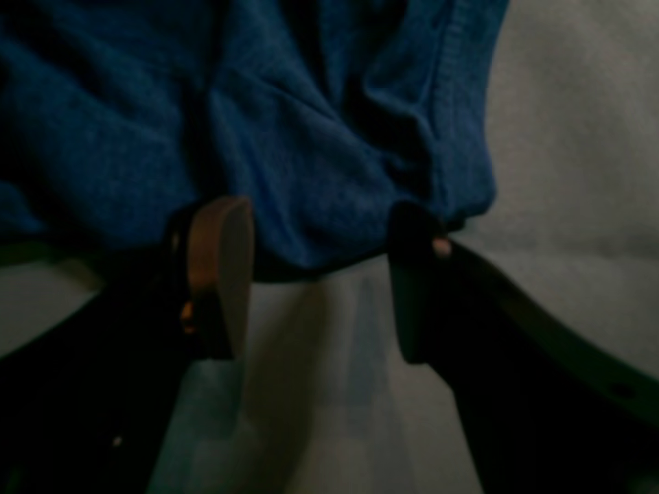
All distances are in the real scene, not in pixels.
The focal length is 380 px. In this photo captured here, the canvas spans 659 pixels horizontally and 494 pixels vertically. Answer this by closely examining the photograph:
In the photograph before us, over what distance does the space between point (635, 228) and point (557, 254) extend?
35 millimetres

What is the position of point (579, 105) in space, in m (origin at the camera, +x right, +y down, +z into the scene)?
(0.104, -0.059, 0.159)

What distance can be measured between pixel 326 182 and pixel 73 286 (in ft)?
0.319

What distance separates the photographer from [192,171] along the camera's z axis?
0.126 meters

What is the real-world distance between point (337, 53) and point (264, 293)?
96 mm

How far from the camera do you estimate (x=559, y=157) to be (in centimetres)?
15.6

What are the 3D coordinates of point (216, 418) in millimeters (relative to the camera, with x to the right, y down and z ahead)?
(-40, 60, 131)

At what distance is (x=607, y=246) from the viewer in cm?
15.3

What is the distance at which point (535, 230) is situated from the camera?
5.97 inches

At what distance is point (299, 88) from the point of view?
0.135 metres

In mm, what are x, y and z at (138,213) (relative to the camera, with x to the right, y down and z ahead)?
(-64, -11, 123)

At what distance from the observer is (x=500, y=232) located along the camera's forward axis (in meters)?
0.151

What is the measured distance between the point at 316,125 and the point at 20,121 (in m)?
0.096

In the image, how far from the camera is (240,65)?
0.135 m

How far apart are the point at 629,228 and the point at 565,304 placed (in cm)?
4.2

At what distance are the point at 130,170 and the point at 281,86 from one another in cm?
6.0

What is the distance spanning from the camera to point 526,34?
0.531ft

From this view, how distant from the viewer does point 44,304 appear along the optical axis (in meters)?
0.129
